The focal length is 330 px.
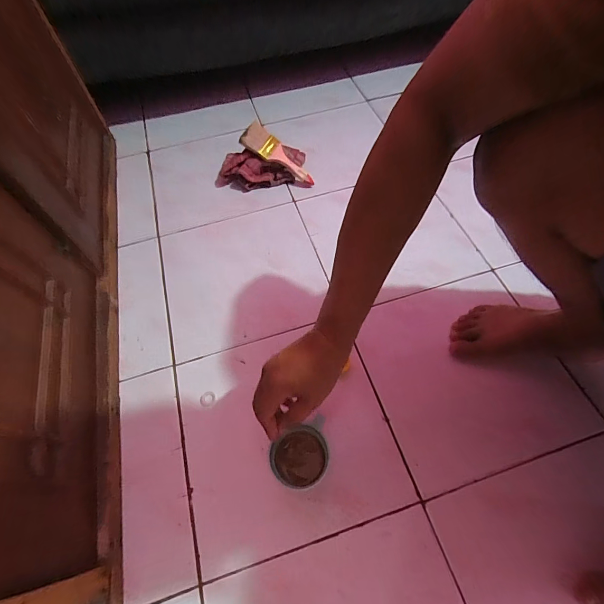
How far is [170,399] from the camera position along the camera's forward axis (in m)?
0.535

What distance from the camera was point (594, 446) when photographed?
1.557 ft

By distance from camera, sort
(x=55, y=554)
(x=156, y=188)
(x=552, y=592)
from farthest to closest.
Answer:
(x=156, y=188), (x=552, y=592), (x=55, y=554)

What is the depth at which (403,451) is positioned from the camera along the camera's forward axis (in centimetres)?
48.3

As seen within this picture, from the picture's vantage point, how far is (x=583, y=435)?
0.485 m

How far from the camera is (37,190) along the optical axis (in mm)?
508

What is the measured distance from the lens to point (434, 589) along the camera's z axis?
411mm

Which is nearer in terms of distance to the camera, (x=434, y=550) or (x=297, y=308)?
(x=434, y=550)

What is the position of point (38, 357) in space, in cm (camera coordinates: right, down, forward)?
(-33.4, 7.1, 42.4)

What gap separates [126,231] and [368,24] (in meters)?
0.776

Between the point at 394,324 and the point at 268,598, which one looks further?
the point at 394,324

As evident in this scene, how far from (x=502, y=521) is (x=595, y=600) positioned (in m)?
0.105

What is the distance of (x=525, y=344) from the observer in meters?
0.520

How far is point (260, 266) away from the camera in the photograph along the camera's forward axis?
655 millimetres

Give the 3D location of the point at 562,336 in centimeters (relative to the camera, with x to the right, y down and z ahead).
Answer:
(38.8, 5.1, 49.9)

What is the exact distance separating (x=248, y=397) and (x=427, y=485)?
28.4 centimetres

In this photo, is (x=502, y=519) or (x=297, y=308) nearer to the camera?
(x=502, y=519)

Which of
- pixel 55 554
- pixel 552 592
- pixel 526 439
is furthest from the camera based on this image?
pixel 526 439

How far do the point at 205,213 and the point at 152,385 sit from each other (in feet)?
1.275

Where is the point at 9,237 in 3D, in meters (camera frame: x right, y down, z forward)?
(-0.382, -0.084, 0.436)

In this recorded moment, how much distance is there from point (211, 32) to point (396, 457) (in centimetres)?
100.1

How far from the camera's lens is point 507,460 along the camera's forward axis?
1.554 feet

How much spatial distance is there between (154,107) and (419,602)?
48.15 inches
